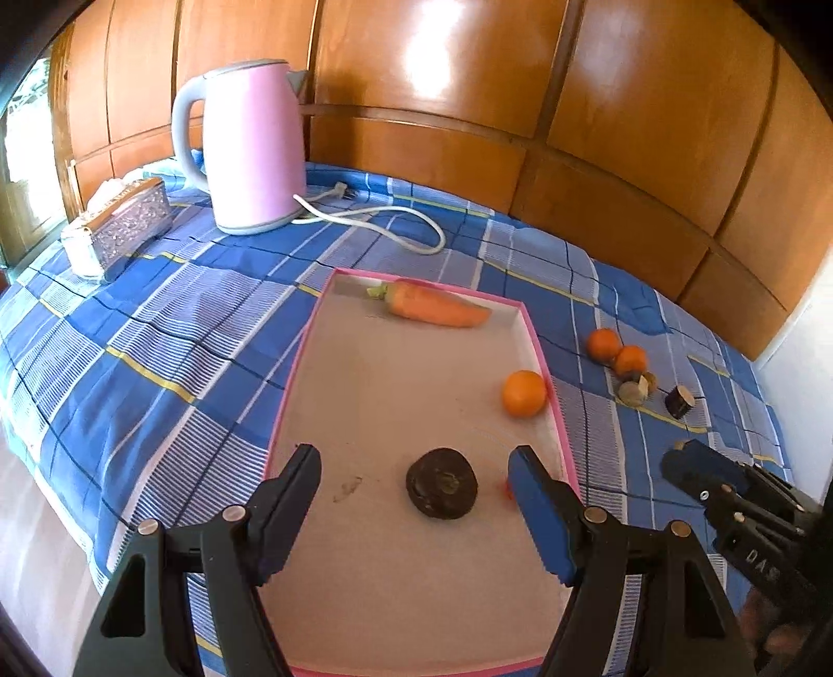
distance camera the blue checked bedspread @ (143, 389)
A rough figure will do. Don't use digits.

Eight inches

Which of the carrot @ (406, 299) and the shallow pink-rimmed tray @ (383, 588) is at the front, depth-wise?

The shallow pink-rimmed tray

How far is the blue checked bedspread @ (143, 389) to the shallow pink-rimmed tray @ (383, 588)? A rough figure will do. Don't use digits.

Nine inches

